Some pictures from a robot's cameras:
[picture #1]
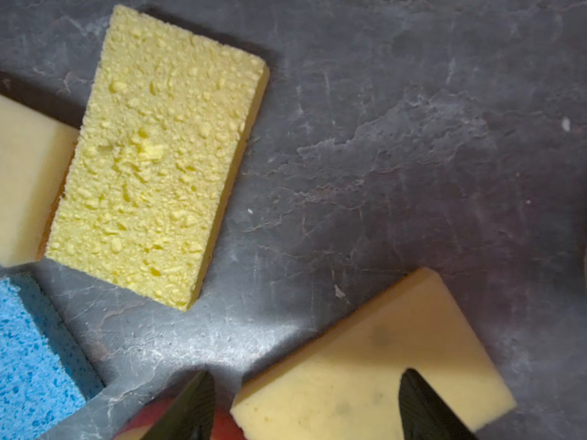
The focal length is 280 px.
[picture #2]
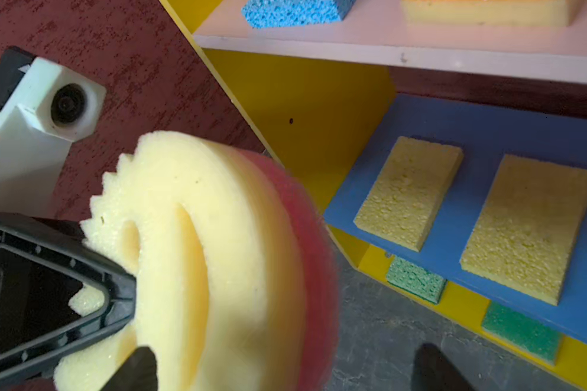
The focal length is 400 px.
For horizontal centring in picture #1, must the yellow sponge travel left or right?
right
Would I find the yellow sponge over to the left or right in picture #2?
right
